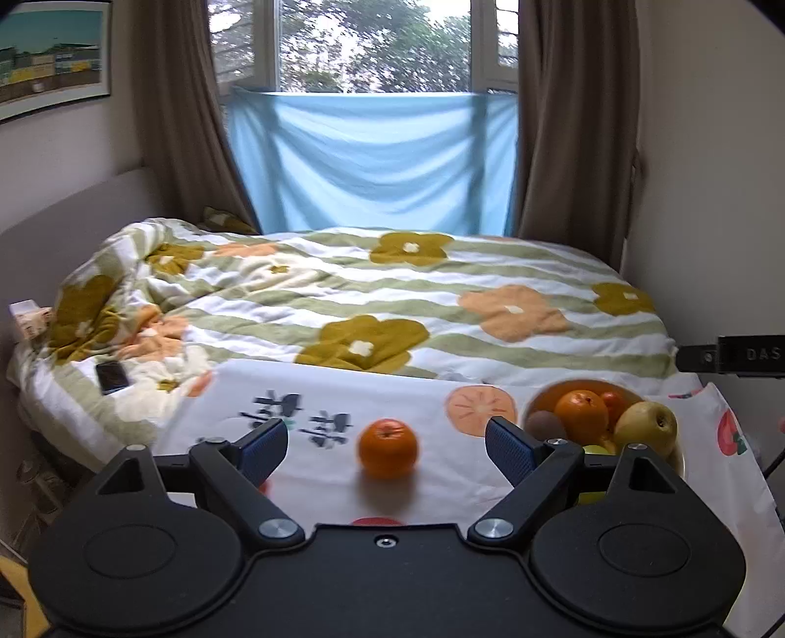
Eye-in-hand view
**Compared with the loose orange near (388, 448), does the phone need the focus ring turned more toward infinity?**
Yes

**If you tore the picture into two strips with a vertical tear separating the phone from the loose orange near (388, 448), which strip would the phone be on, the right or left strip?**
Left

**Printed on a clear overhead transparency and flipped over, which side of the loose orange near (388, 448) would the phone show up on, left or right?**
Right

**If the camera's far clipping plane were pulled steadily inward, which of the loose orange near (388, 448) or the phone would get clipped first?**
The phone

